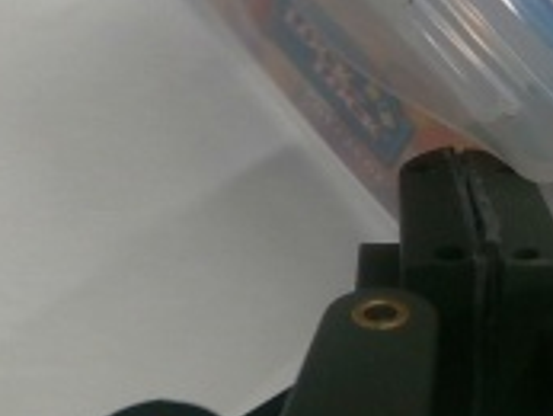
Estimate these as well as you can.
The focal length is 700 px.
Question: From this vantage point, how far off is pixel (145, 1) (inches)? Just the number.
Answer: 6

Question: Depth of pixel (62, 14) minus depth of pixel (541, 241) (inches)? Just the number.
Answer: 3

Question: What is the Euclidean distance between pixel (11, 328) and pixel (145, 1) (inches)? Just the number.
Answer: 3

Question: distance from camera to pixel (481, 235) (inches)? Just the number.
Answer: 3

